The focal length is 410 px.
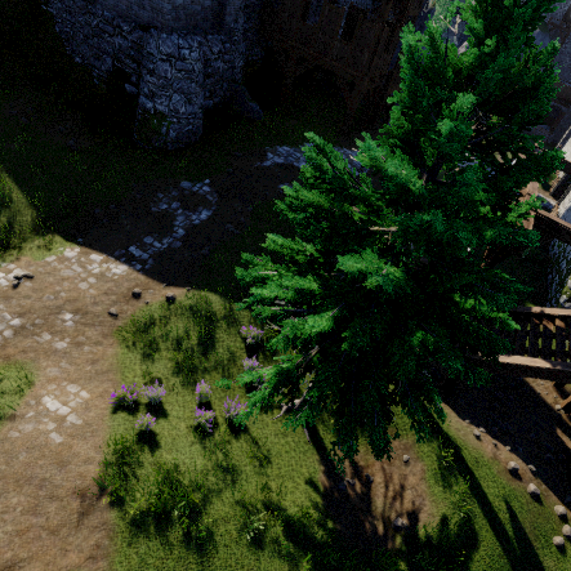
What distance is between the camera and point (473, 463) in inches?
429

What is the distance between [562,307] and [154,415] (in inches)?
773

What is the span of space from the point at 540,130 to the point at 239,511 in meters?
55.8

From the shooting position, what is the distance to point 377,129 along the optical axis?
2600 centimetres

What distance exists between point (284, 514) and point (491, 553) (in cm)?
529

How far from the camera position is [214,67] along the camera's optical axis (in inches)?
758

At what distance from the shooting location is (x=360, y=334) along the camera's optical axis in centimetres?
590

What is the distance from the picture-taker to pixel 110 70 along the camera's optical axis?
62.3 ft

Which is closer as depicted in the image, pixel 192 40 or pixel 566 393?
pixel 566 393

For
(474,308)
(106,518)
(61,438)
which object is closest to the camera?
(474,308)

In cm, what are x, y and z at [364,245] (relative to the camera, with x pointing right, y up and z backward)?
(155, 75, -788)

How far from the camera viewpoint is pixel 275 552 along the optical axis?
8755 mm

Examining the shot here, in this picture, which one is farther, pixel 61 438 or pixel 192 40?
pixel 192 40

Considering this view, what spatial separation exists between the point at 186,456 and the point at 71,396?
3.44 m

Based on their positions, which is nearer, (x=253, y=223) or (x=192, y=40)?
(x=253, y=223)

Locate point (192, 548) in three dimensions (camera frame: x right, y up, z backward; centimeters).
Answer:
(-186, -541, -842)

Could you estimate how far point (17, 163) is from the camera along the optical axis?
666 inches

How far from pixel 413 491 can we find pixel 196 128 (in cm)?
1656

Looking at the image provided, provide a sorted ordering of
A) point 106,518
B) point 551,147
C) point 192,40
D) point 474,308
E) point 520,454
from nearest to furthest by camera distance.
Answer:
point 474,308, point 106,518, point 520,454, point 192,40, point 551,147

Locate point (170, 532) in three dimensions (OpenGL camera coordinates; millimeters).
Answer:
(-2316, -5122, -8525)

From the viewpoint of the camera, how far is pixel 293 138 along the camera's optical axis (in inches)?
786

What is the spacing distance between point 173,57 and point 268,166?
542cm

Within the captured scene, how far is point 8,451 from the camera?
9393mm
